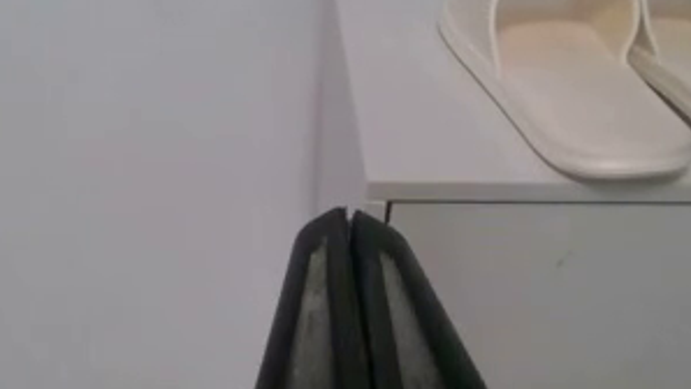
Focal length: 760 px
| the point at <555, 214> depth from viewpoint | 0.297 m |
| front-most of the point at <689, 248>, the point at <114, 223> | The point at <689, 248> |
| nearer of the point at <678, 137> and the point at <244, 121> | The point at <678, 137> |
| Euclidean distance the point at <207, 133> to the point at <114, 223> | 0.110 m |
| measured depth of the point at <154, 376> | 0.673 m |
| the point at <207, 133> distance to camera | 0.544 m |
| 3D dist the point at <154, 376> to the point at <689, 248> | 0.499 m |
